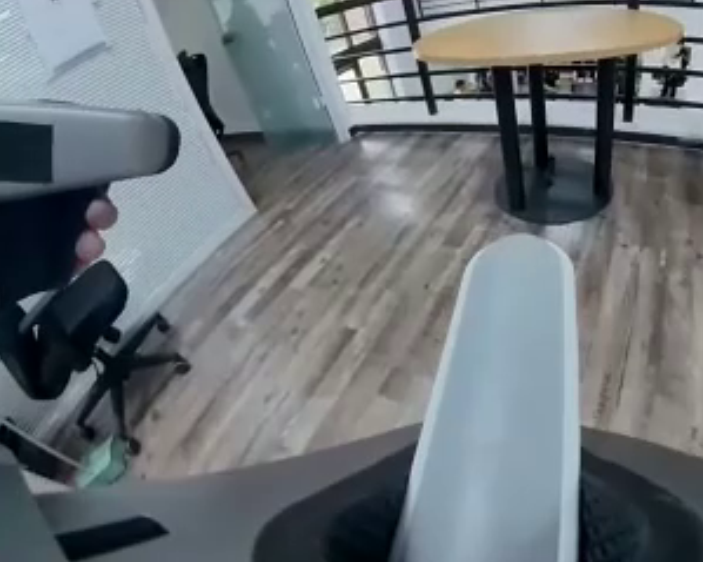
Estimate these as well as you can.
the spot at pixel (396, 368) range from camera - 1.16m
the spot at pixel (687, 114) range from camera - 1.23m
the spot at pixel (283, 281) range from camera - 1.74m
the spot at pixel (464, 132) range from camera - 2.08m
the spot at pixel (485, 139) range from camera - 1.93m
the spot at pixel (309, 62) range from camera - 2.34m
